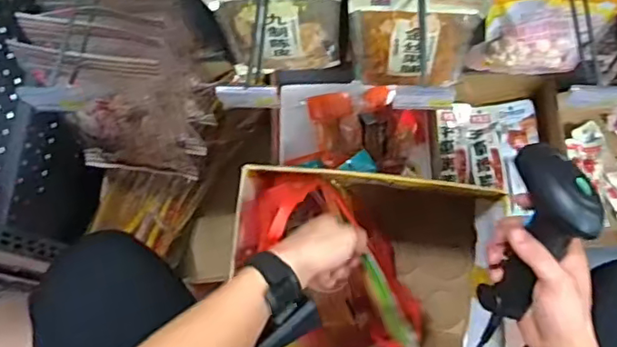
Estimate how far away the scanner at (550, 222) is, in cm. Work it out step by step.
Opposite edges: (557, 150), (510, 319)
Actual span ≈ 15.6 cm
Span in pixels = √((557 - 510)² + (319 - 150)²) = 175 px
Focal length ≈ 550 px
Depth = focal length × actual span / span in pixels = 550 × 15.6 / 175 = 49.0 cm
